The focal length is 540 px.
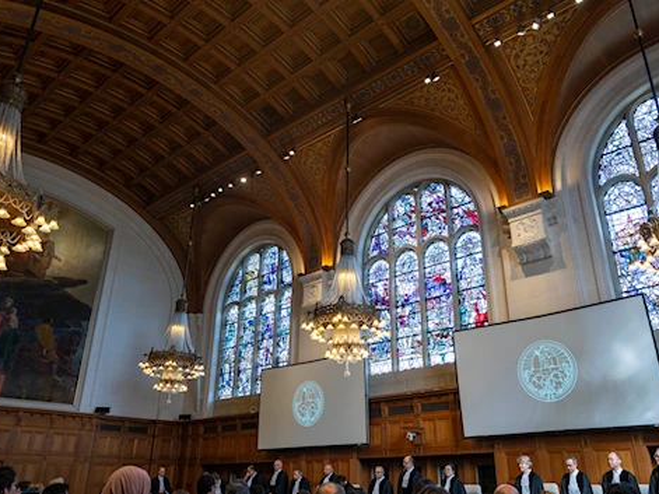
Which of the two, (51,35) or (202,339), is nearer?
(51,35)

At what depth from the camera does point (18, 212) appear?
605 cm

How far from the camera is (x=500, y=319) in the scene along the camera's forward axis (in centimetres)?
968

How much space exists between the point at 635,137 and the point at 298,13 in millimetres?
6443

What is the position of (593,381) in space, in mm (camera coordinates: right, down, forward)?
(3981, 2022, 7951)

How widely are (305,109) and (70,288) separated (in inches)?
298

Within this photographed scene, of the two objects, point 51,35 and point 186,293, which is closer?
point 51,35

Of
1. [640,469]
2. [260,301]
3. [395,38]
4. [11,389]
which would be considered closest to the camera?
[640,469]

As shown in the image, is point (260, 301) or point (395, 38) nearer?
point (395, 38)

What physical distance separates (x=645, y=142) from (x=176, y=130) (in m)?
10.2

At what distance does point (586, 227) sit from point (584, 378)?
8.80 feet

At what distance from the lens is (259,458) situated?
12.5 meters

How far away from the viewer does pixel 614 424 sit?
7.60 m

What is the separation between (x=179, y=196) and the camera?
15175mm

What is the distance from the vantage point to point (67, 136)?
13.9 meters

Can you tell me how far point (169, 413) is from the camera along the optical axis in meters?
14.9

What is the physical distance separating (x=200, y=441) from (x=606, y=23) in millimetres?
13017

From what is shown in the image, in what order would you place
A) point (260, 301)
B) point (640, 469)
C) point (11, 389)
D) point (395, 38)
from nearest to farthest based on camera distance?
point (640, 469) → point (395, 38) → point (11, 389) → point (260, 301)

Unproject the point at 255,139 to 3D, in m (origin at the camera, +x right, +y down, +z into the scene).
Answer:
(-1.68, -2.45, 12.36)

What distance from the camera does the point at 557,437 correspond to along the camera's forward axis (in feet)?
27.1

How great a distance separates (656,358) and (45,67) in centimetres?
1257

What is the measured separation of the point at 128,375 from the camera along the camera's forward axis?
47.4ft

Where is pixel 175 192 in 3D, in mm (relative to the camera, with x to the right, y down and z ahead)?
(-4215, -1499, 15037)
